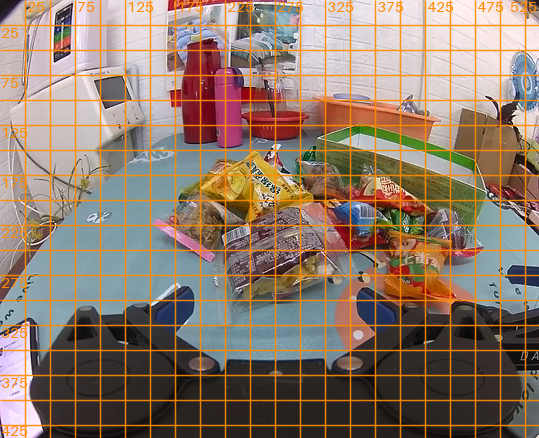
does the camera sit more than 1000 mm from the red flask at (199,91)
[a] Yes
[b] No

b

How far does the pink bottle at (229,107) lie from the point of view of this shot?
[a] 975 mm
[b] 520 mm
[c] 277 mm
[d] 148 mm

b

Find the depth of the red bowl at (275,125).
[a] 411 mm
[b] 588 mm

b

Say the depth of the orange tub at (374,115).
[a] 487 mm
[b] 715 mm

a

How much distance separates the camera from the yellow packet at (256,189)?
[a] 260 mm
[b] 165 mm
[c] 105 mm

a

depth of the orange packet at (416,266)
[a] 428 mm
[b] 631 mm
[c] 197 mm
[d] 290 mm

c

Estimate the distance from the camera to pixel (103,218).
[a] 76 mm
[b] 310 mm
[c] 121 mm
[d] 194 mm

b

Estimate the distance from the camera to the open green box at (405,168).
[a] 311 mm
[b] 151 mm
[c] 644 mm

a

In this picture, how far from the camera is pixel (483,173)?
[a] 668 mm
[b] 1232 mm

a

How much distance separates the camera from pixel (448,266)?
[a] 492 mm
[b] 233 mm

b

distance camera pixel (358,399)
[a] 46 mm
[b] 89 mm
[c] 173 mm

a

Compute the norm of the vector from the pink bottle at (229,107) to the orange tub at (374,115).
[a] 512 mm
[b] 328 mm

b

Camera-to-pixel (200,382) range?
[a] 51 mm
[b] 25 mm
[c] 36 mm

a

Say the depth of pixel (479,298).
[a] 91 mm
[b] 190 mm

b

